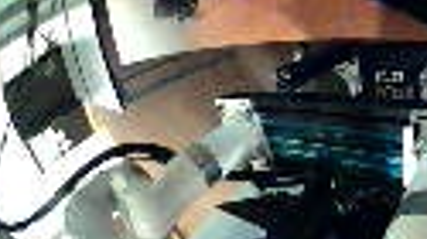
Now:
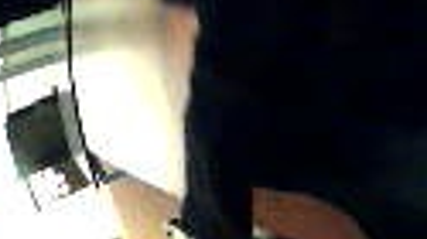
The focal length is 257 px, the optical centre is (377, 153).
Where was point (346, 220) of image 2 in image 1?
[402, 14]
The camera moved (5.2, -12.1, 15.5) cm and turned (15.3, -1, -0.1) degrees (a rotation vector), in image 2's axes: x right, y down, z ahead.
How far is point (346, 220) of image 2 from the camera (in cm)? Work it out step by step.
Match in image 1: (402, 14)
Lens distortion: too large to triangulate
Depth by eye ≈ 14.8 cm
